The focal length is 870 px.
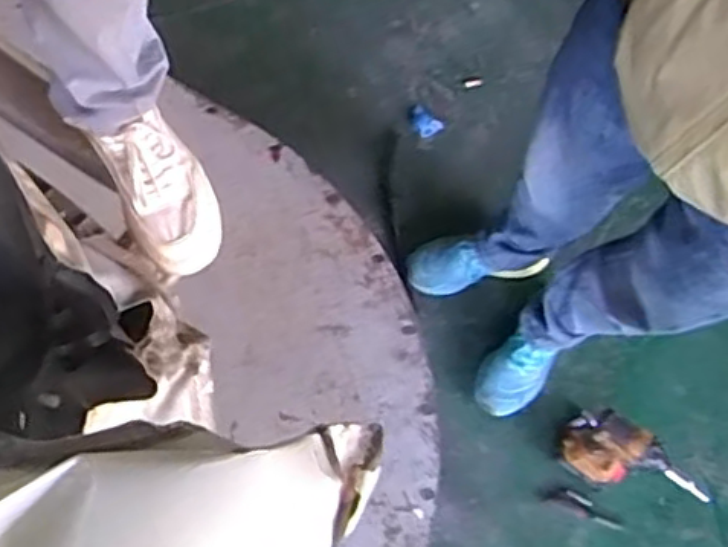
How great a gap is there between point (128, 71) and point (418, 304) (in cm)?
94.7

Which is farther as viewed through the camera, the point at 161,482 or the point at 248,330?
the point at 248,330

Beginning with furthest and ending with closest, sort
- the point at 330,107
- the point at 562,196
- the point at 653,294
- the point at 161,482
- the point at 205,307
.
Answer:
the point at 330,107, the point at 205,307, the point at 562,196, the point at 653,294, the point at 161,482

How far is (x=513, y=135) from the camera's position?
1798 mm

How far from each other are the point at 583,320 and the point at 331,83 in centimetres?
76.9

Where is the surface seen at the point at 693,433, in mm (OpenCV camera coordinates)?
(621, 306, 1693)

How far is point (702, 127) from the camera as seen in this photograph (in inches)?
29.23

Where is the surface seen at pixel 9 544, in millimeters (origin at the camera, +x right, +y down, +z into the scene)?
(-163, 124, 379)

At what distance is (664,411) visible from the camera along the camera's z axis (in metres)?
1.709

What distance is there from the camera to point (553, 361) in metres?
1.616

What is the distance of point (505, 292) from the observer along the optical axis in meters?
1.755

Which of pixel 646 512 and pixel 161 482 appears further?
pixel 646 512

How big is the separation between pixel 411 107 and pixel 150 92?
1065 mm

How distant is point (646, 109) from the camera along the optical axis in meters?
0.806

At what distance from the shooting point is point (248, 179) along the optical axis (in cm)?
162.1

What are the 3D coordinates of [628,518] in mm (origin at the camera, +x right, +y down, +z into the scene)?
(471, 442, 1583)

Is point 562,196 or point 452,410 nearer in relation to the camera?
point 562,196

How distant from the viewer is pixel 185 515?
38.1cm

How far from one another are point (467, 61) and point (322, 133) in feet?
1.184

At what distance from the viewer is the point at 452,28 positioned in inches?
77.43

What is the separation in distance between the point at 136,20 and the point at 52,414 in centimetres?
43.6

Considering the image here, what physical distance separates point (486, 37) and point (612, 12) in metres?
1.065

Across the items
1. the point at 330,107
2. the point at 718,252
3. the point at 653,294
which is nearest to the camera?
the point at 718,252
